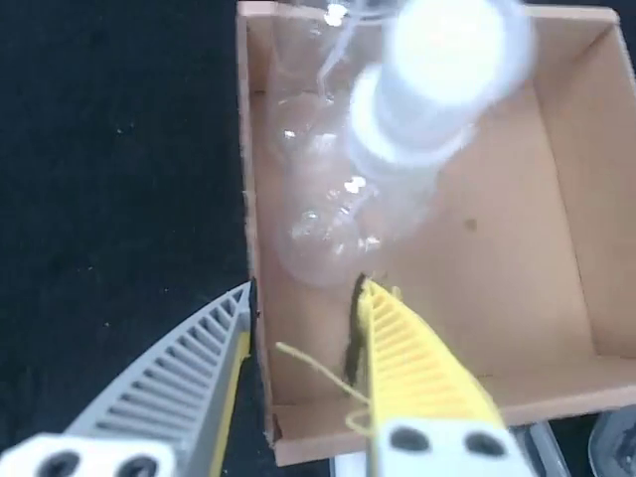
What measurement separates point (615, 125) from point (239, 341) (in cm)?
18.5

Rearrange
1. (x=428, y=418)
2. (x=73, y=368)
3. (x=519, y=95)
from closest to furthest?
(x=428, y=418) → (x=73, y=368) → (x=519, y=95)

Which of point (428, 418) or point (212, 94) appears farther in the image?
point (212, 94)

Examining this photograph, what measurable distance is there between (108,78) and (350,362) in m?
0.17

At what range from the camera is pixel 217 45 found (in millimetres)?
226

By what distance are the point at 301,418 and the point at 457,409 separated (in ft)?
0.28

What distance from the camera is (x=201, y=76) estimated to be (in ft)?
0.72

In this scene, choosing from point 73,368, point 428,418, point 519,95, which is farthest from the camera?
point 519,95

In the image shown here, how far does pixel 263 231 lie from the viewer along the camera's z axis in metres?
0.20

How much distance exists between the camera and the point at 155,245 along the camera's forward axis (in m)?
0.20

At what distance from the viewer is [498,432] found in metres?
0.08

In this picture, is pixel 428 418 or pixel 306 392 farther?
pixel 306 392

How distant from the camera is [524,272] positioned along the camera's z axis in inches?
8.39

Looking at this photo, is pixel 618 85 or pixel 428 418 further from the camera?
pixel 618 85

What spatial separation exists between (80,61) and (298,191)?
122mm

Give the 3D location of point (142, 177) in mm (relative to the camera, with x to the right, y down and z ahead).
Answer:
(-74, -25, 205)

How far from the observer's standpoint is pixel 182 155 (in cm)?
20.9

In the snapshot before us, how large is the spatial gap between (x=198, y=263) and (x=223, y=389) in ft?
0.35

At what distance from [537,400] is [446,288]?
6.6cm

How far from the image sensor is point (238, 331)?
0.11 metres

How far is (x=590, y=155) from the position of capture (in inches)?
8.22

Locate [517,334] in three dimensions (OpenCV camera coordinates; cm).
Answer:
(9.5, 4.6, 20.5)

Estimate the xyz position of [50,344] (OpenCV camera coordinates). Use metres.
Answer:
(-0.103, 0.045, 0.183)
